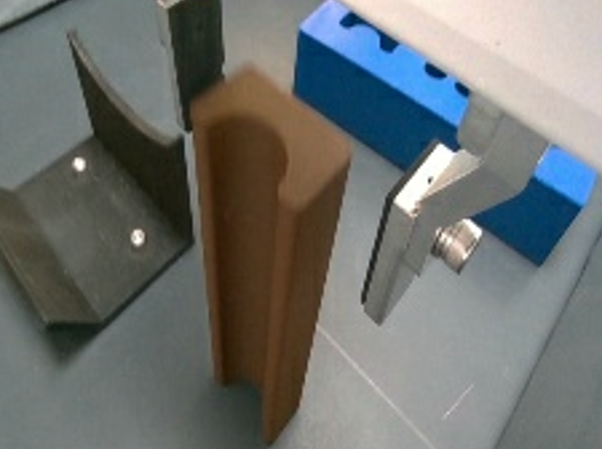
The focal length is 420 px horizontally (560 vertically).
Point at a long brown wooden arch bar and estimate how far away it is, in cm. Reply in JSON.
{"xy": [271, 175], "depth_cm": 14.3}
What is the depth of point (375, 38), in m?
0.339
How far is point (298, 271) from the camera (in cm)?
13.8
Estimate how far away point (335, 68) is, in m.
0.339
